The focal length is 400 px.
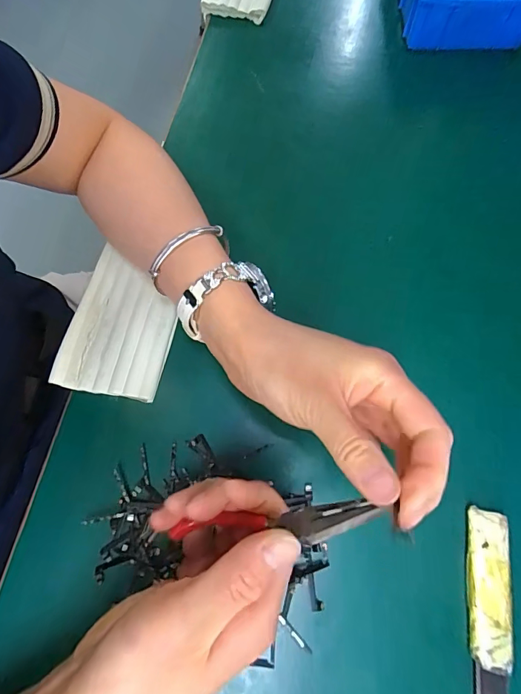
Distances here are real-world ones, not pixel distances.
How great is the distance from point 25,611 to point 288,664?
0.167m

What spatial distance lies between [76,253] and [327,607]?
49.4 centimetres

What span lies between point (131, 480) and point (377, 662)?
7.45 inches

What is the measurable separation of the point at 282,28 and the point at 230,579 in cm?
51.6

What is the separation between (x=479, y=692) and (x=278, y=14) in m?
0.615

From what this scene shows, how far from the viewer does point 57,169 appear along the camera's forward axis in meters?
0.287

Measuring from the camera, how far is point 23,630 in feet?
0.908

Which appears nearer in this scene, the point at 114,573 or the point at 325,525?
the point at 325,525

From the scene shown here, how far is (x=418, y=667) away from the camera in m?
0.281

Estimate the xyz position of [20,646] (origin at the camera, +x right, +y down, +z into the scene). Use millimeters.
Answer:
(-147, 177, 273)

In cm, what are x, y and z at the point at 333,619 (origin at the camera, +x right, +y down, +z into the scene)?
(4.5, 16.5, 28.5)

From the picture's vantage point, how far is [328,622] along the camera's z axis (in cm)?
28.5

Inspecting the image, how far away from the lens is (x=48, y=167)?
28.3 cm

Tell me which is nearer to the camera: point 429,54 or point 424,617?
point 424,617

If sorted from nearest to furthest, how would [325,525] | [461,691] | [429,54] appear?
[325,525] → [461,691] → [429,54]

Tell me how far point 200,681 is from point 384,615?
0.489 feet

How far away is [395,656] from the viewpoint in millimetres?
282

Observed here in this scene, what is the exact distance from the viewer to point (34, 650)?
27.2cm

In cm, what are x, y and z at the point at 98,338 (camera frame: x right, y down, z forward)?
(-12.8, -1.1, 31.4)

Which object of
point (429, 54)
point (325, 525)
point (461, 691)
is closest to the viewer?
point (325, 525)

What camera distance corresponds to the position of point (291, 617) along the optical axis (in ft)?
0.924

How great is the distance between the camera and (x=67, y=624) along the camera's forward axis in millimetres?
278
